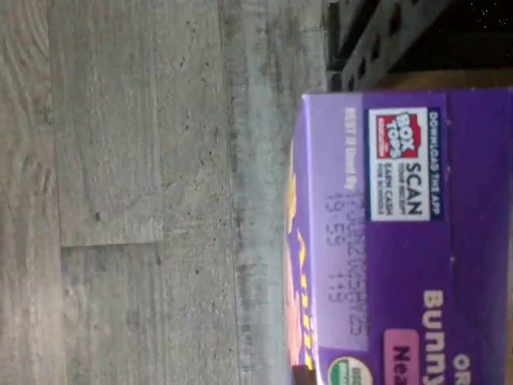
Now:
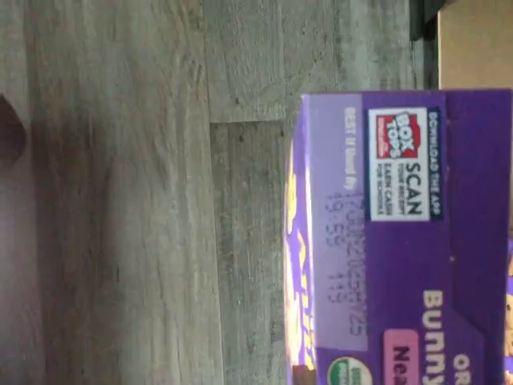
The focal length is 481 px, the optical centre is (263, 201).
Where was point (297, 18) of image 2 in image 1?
[178, 107]
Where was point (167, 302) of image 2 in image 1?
out of view
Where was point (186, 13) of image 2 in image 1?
[30, 101]
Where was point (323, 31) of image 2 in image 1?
[213, 124]
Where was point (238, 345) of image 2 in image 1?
out of view
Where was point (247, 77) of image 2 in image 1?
[111, 185]
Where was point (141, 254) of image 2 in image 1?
out of view
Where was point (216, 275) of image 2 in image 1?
out of view
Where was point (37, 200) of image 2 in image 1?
out of view
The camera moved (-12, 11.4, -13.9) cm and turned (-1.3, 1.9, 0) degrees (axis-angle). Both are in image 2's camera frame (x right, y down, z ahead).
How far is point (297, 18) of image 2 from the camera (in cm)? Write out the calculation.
Match in image 1: (178, 107)
Lens distortion: small
Corrected for the turn = (178, 107) rotated by (1.3, -1.9, 0) degrees = (161, 95)
Parallax in x = 161 - 297 = -136 px
Pixels from centre = 161 - 263 = -102 px
Depth = (focal length × move right - pixels from centre × move ahead) / parallax = (481 × (-12) - (-102) × (-13.9)) / (-136) = (-5772 - 1417.8) / (-136) = -7189.8 / (-136) = 52.9 cm
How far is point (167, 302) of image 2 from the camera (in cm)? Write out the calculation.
Match in image 1: out of view, so can't triangulate
Estimated depth ≈ 53.7 cm
